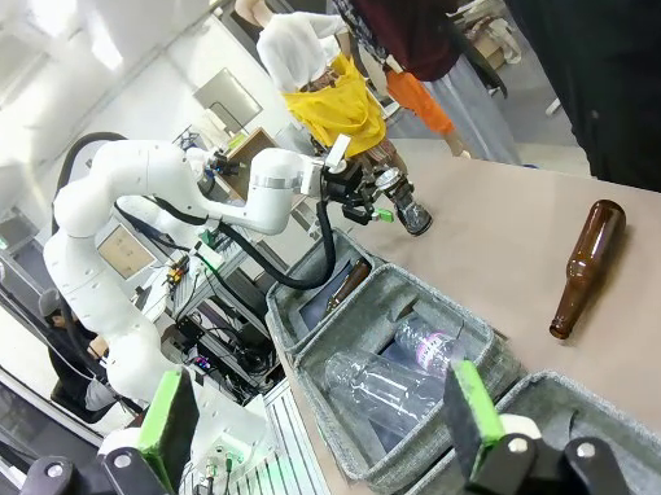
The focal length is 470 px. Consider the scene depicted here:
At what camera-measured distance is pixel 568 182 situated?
0.699 m

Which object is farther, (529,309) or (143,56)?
(143,56)

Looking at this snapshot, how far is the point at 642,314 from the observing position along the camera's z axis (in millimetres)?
438

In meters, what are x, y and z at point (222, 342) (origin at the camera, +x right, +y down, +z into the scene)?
(-0.598, 0.529, 2.532)

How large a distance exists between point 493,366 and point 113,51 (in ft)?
15.175

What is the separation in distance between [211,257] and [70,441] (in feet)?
8.349

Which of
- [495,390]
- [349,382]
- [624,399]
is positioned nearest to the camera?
[624,399]

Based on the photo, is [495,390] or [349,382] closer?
[495,390]

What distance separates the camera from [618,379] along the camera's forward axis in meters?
0.406

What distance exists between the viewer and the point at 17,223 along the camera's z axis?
4967mm

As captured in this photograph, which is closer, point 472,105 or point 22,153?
point 472,105

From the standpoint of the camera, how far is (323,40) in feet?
7.856

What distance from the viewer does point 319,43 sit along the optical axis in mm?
2359

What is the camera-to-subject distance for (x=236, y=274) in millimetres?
2577

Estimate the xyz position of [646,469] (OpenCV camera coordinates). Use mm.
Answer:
(273, 187, 307)

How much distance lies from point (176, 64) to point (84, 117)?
130.1cm

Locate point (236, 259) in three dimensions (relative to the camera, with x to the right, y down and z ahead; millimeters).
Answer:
(-462, 60, 2290)

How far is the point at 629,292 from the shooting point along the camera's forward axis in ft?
1.547

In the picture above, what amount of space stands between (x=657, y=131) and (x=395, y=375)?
1.700 feet

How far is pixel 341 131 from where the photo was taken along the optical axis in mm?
2329

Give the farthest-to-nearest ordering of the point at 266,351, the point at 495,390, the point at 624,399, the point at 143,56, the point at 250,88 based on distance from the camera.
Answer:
the point at 250,88, the point at 143,56, the point at 266,351, the point at 495,390, the point at 624,399

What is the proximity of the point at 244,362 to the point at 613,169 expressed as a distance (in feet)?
7.621

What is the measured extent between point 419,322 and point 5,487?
389.1 centimetres
